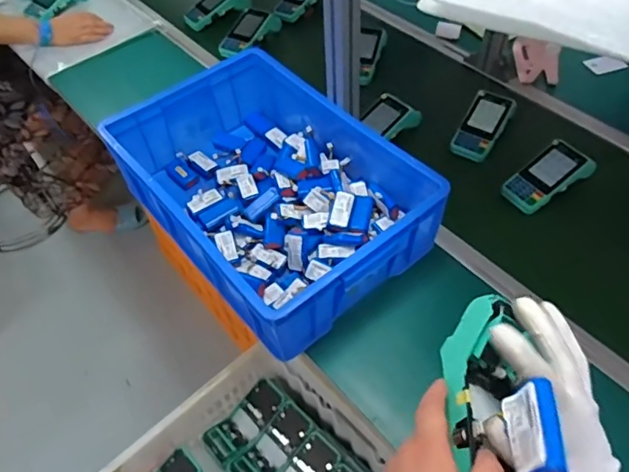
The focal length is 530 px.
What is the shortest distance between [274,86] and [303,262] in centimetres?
38.3

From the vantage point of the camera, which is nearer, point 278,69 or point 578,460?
point 578,460

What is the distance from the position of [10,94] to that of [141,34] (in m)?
0.493

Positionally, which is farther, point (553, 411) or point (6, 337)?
point (6, 337)

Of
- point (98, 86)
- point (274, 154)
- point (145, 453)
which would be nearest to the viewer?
point (145, 453)

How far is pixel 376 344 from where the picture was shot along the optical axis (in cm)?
82.5

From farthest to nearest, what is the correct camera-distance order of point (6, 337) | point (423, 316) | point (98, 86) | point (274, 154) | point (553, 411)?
point (6, 337)
point (98, 86)
point (274, 154)
point (423, 316)
point (553, 411)

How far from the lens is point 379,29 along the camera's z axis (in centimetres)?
126.9

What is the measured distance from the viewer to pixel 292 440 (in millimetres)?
1012

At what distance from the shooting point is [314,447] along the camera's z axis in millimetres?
997

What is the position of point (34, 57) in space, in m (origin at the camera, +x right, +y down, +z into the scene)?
(-0.730, -0.464, 1.374)

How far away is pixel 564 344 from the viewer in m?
0.401

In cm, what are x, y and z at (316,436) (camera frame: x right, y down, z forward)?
(0.3, 38.1, 100.4)

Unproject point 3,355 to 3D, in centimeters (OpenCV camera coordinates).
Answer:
(-104.4, 40.2, 177.2)

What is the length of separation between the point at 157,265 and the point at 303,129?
1159mm

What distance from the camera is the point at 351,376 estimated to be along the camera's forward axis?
0.781 m

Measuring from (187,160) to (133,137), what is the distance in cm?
12.0

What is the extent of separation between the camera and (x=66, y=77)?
4.374ft

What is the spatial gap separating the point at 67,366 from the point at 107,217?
55.4 centimetres

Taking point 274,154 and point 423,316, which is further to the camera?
point 274,154

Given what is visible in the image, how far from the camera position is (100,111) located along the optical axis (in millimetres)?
1278

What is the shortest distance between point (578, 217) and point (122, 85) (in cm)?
108.6

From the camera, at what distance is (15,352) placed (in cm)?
179.8
